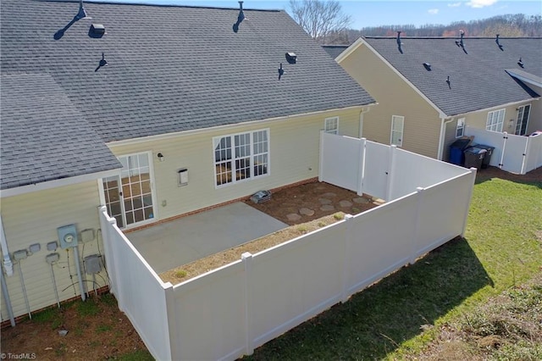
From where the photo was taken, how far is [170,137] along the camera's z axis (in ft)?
34.1

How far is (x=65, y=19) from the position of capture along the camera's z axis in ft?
39.5

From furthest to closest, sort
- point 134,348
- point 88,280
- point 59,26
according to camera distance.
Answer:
point 59,26, point 88,280, point 134,348

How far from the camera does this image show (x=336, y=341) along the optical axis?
6.58m

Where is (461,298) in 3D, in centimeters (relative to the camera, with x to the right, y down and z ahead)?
(374, 231, 776)

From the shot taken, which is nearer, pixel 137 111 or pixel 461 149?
pixel 137 111

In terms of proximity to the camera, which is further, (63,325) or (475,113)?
(475,113)

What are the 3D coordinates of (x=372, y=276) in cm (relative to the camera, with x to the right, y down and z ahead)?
(206, 195, 806)

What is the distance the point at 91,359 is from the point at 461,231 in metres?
8.75

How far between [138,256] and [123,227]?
481 centimetres

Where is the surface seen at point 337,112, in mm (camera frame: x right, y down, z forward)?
(2399, -2460, 14305)

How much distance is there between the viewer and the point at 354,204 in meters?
12.5

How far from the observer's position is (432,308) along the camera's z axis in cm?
748

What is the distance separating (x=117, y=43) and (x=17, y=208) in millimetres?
7141

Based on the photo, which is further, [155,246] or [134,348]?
[155,246]

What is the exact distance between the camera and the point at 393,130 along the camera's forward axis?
61.5 feet

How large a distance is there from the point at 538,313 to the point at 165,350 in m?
6.39

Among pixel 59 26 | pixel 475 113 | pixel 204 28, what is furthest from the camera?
pixel 475 113

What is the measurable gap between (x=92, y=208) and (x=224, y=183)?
5.20 m

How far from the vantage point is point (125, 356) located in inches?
248

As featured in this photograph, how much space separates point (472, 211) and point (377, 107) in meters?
8.56

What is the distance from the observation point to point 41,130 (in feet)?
24.7

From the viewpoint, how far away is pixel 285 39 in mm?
16562
